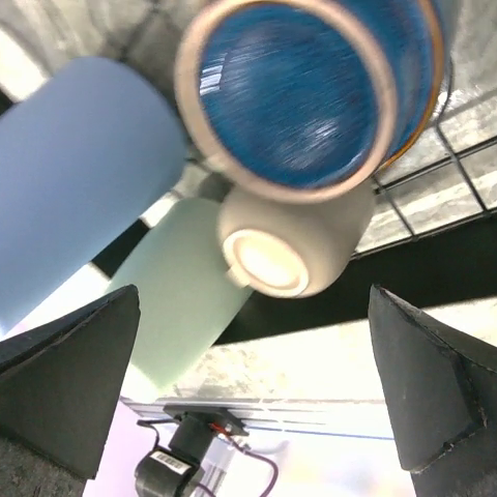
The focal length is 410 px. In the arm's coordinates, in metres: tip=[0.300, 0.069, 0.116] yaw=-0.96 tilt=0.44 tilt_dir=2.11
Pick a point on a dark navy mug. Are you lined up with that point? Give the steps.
Dark navy mug: pixel (304, 93)
Spot straight below the gripper: (280, 248)
Offset right in the image ≈ 0.014 m
Offset up in the image ≈ 0.082 m
Image right, in the arm's axes = (cos(yaw), sin(yaw)) = (cos(-0.96), sin(-0.96)) = (0.574, -0.819)
Image up, in the arm's axes = (-sin(yaw), cos(yaw)) = (0.819, 0.574)
Move = offset right × image right + offset up × image up = 0.014 × (0.574, -0.819) + 0.082 × (0.819, 0.574) = (0.075, 0.036) m
Target = tip + move = (0.300, 0.069) + (0.075, 0.036) = (0.375, 0.105) m
Length of the move = √(0.075² + 0.036²) = 0.083 m
Lined up (within 0.02 m)? 0.083 ≥ 0.02, so no
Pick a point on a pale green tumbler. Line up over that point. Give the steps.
Pale green tumbler: pixel (189, 297)
Spot straight below the gripper: (280, 248)
Offset right in the image ≈ -0.047 m
Offset up in the image ≈ -0.054 m
Image right, in the arm's axes = (cos(yaw), sin(yaw)) = (cos(-0.96), sin(-0.96)) = (0.574, -0.819)
Image up, in the arm's axes = (-sin(yaw), cos(yaw)) = (0.819, 0.574)
Move = offset right × image right + offset up × image up = -0.047 × (0.574, -0.819) + (-0.054) × (0.819, 0.574) = (-0.071, 0.007) m
Target = tip + move = (0.300, 0.069) + (-0.071, 0.007) = (0.229, 0.076) m
Length of the move = √((-0.071)² + 0.007²) = 0.071 m
Lined up already (within 0.02 m)? 0.071 ≥ 0.02, so no
